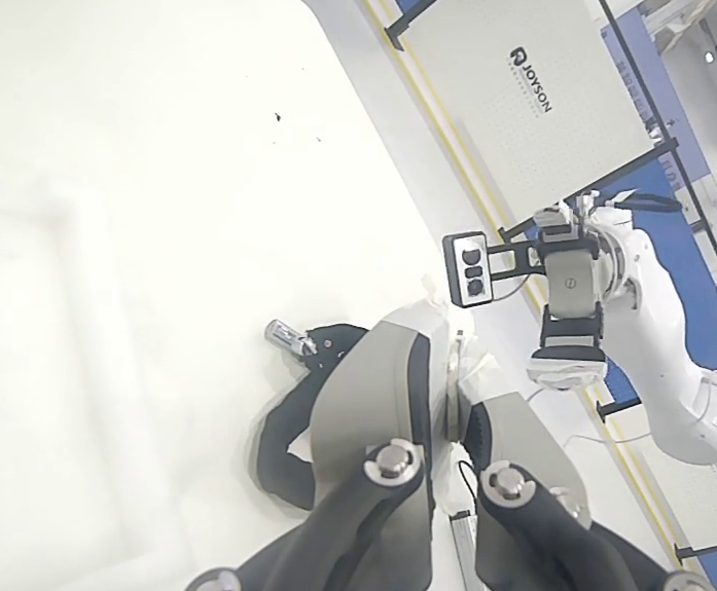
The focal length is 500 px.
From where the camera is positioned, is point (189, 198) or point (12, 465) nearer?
point (12, 465)

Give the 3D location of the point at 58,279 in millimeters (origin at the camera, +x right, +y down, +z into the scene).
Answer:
(-185, -9, 341)

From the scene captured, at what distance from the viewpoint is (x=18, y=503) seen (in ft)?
0.898

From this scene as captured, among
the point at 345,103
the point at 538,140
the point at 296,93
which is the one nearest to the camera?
the point at 296,93

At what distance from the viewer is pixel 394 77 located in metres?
3.078

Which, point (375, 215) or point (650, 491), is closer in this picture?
point (375, 215)

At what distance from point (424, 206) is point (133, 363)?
2.369m

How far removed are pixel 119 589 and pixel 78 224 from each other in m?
0.217

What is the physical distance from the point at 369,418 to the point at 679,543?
4747mm

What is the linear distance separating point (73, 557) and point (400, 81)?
322.6 cm

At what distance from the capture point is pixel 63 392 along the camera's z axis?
1.034 ft

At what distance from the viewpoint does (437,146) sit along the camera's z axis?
3.205 meters

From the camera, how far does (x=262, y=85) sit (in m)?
0.652

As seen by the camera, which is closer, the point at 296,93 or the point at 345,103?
the point at 296,93

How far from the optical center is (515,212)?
3157mm

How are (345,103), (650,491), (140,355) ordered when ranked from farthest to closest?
(650,491)
(345,103)
(140,355)

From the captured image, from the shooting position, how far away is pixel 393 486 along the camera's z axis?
8.6cm

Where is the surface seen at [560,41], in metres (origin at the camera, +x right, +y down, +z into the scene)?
(1.099, -1.407, 2.691)

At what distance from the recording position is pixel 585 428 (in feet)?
10.309

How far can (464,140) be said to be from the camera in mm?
3170

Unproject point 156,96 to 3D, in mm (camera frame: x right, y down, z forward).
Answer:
(-181, -180, 504)

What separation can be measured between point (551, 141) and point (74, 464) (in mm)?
3071

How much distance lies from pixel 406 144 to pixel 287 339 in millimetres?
2472
